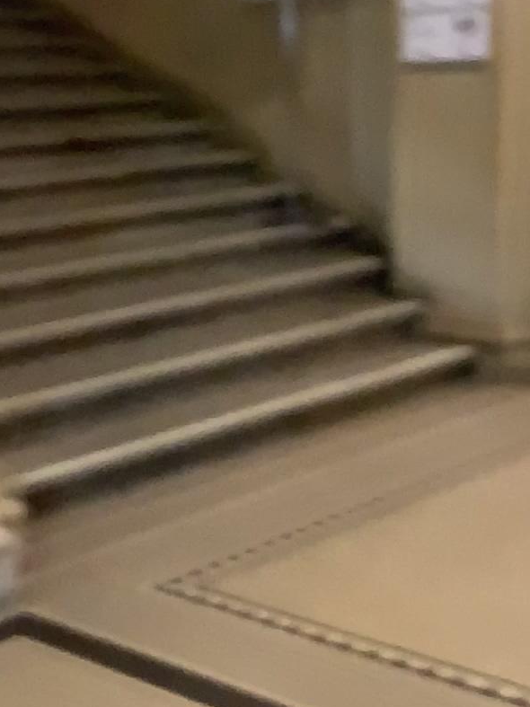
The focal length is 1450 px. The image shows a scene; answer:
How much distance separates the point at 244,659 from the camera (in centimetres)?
353

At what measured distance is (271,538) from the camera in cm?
441

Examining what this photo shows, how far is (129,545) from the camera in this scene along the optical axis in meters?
4.38

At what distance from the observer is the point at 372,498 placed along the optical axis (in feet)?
15.6

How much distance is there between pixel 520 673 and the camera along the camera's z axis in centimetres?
345
